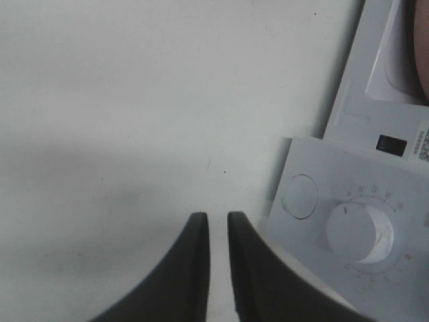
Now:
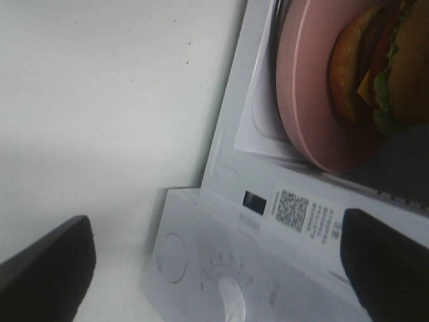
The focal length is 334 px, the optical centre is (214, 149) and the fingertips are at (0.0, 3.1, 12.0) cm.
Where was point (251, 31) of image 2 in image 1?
out of view
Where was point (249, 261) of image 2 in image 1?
[397, 189]
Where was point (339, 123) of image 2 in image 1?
out of view
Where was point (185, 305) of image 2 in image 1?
[317, 237]
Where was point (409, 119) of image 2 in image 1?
out of view
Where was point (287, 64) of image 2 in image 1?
out of view
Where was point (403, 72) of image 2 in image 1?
out of view
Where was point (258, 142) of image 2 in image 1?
[390, 93]
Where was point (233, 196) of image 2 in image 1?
[365, 141]
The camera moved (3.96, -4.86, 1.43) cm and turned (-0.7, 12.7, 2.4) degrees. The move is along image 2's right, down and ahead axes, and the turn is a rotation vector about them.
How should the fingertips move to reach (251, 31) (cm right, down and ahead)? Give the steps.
Match in image 1: out of view, so can't triangulate
Estimated depth: about 27.3 cm
Right of the camera = (x - centre x) * depth / focal length = (251 - 214) * 27.3 / 334 = 3.0 cm
Down from the camera = (y - centre y) * depth / focal length = (31 - 149) * 27.3 / 334 = -9.6 cm
Offset = (right, down, depth) - fingertips = (3.0, -9.6, 27.3) - (0.0, 3.1, 12.0) = (3.0, -12.7, 15.3) cm
Between the fingers? no
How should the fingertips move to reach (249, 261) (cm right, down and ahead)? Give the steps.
Match in image 1: (397, 189)
Lens distortion: small
With the camera's turn undone = (397, 189) rotated by (0.7, -12.7, -2.4) degrees = (311, 176)
Shift in y = 176 - 261 = -85 px
Pixels from centre = 176 - 149 = 27 px
Depth = (focal length * move down - pixels from centre * move ahead) / shift = (334 * (-4.86) - 27 * 1.43) / (-85) = (-1623.24 - 38.61) / (-85) = -1661.85 / (-85) = 19.6 cm
Right of the camera = (x - centre x) * depth / focal length = (249 - 214) * 19.6 / 334 = 2.1 cm
Down from the camera = (y - centre y) * depth / focal length = (261 - 149) * 19.6 / 334 = 6.6 cm
Offset = (right, down, depth) - fingertips = (2.1, 6.6, 19.6) - (0.0, 3.1, 12.0) = (2.1, 3.5, 7.6) cm
Between the fingers? no
